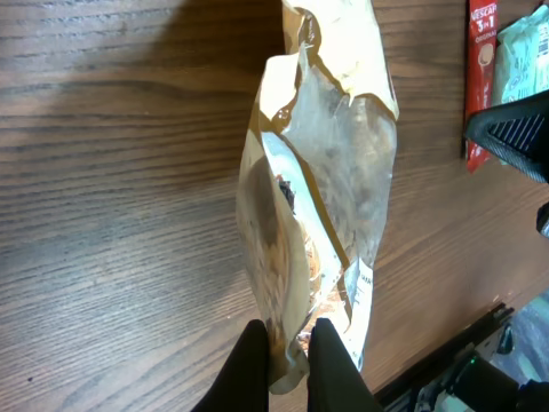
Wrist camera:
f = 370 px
In the gripper's forward direction, the gap from the tips to the teal packet measures 26cm.
To reach the teal packet, the hand has to go right.
